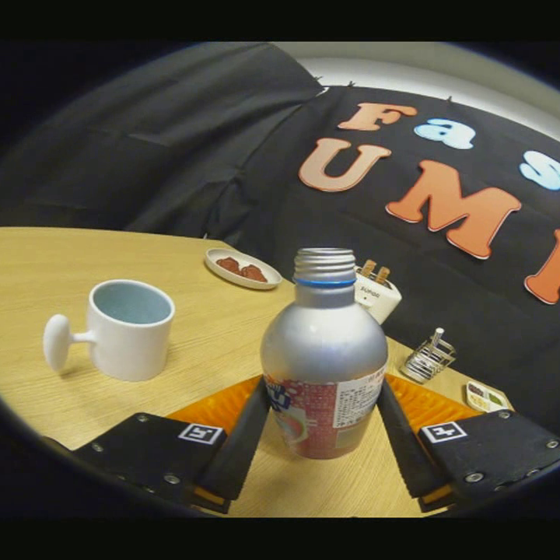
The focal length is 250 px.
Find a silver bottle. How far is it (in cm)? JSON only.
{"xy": [323, 350], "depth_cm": 10.0}
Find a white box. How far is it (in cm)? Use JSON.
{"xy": [377, 294], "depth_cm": 47.4}
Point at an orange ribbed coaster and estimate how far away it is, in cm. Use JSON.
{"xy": [434, 404], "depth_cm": 10.0}
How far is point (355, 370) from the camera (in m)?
0.102
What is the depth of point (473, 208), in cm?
62.6
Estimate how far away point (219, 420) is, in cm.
9.1
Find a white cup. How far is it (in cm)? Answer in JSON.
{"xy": [131, 330], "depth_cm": 13.6}
